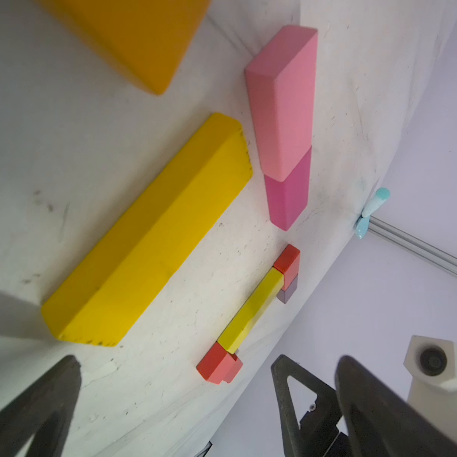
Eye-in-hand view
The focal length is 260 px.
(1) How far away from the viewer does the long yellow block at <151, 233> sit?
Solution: Close to 85 mm.
